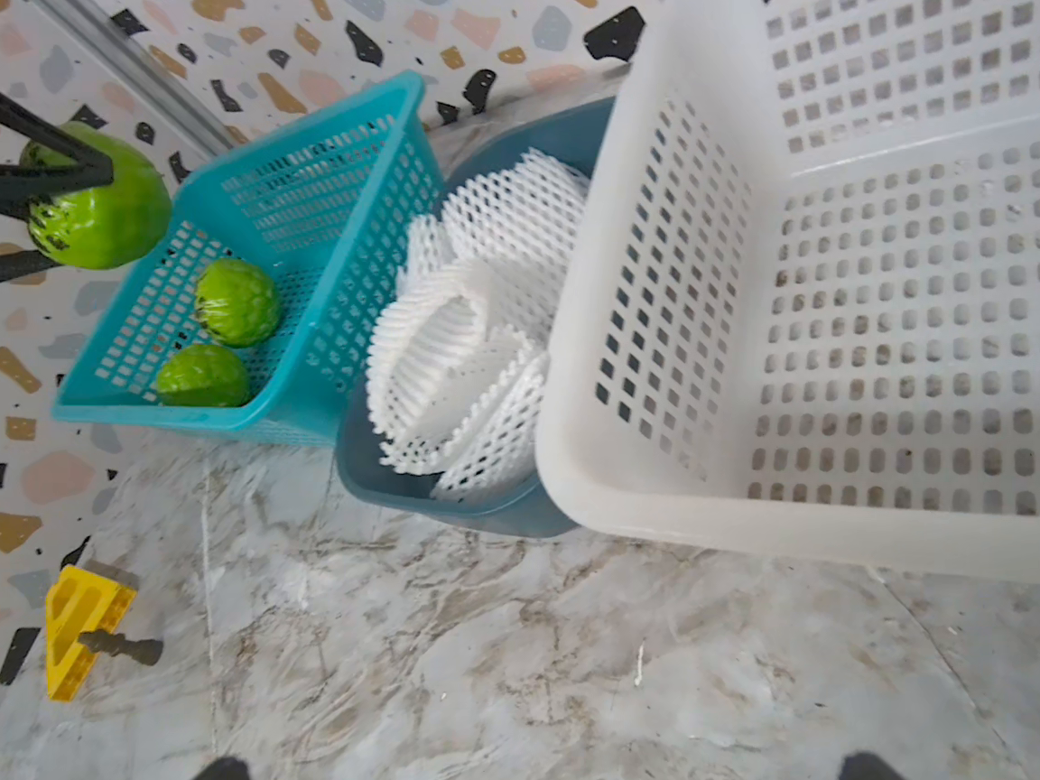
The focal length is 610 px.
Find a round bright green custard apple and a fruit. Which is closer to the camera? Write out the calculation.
Round bright green custard apple: pixel (104, 226), depth ≈ 34.2 cm
Fruit: pixel (236, 293), depth ≈ 53.7 cm
Compare the depths: 34.2 < 53.7
Answer: round bright green custard apple
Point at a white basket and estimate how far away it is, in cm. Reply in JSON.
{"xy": [995, 301], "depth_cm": 25.0}
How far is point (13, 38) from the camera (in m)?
0.61
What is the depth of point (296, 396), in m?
0.35
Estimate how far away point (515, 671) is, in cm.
30.0
